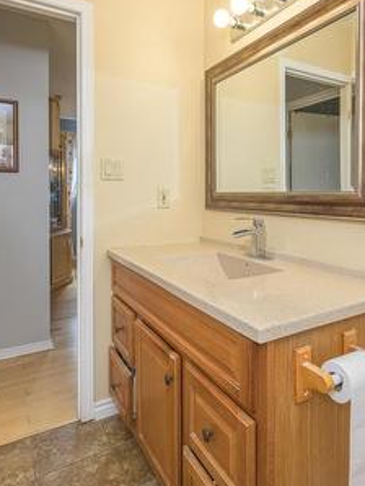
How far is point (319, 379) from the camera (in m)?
0.782
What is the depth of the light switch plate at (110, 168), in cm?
178.9
